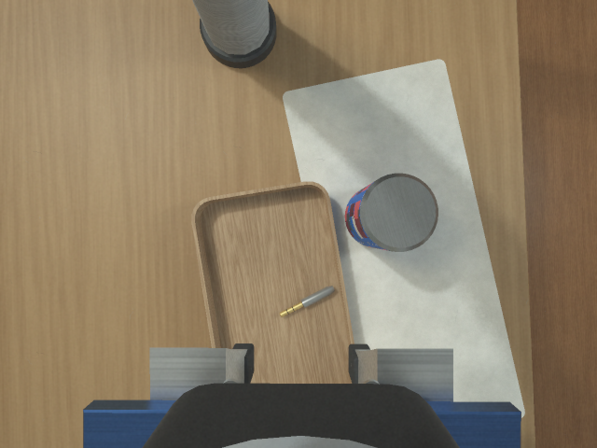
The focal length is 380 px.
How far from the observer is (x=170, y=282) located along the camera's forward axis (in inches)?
17.97

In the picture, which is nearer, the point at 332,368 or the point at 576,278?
the point at 332,368

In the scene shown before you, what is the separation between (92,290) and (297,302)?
24.5 cm

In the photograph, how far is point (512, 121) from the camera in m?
0.468

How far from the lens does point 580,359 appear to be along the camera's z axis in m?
1.152

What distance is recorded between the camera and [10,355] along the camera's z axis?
17.77 inches

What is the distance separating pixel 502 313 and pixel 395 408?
0.455 metres

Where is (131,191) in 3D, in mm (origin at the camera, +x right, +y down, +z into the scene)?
(-202, -39, 458)

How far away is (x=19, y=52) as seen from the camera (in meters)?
0.459

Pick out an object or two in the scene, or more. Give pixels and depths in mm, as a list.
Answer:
- tray [272,275]: 455 mm
- plug [310,300]: 445 mm
- can [393,213]: 352 mm

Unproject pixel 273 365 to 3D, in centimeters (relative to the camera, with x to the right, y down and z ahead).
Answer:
(-2.9, 16.8, 45.3)

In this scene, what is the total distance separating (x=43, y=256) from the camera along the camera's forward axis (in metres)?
0.454

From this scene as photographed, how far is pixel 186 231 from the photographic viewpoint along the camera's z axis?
1.502 ft

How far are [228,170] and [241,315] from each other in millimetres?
174

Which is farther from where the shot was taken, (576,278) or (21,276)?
(576,278)

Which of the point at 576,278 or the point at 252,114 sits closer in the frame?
the point at 252,114

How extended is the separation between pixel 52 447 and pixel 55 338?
5.05 inches

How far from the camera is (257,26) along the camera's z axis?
1.318 feet
